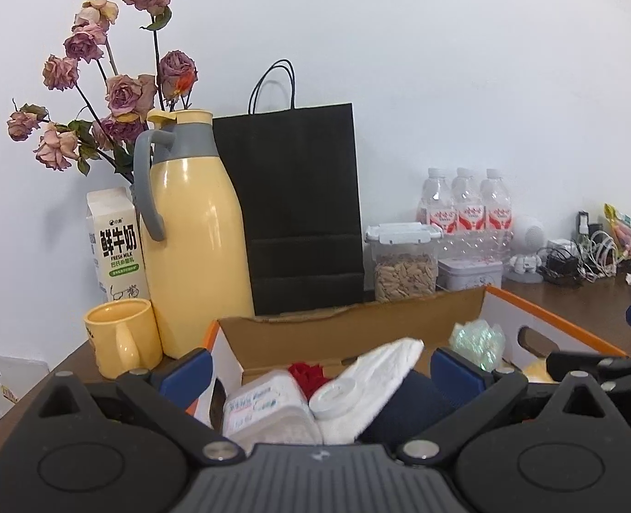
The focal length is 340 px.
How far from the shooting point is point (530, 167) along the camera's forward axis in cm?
62.1

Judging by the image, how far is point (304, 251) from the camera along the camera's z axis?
20.79 inches

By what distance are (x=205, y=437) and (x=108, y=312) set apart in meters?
0.426

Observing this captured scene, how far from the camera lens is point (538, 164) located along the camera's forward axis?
0.620m

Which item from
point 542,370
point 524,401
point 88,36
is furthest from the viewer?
point 88,36

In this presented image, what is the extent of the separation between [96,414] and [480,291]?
411 mm

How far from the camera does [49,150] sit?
361 mm

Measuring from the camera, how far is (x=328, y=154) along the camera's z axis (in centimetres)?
49.9

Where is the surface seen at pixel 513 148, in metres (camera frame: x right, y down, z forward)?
(0.416, -0.232, 0.613)

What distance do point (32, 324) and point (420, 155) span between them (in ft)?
3.316

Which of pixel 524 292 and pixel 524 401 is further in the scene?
pixel 524 292

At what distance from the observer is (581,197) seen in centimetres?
63.4

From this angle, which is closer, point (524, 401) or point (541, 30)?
point (524, 401)

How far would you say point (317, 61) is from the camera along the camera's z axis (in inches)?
22.62

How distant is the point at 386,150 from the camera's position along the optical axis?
2.008 ft

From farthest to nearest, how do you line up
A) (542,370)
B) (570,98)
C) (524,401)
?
(570,98), (542,370), (524,401)

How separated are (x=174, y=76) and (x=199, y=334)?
345 mm

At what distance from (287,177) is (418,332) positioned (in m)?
0.295

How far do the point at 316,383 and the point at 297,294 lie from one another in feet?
0.850

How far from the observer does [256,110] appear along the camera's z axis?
59.0 cm

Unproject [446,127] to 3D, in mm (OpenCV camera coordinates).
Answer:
(254, -253, 604)

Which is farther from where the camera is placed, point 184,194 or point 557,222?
point 557,222

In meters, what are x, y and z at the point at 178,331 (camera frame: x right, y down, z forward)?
(-0.170, 0.091, 0.393)
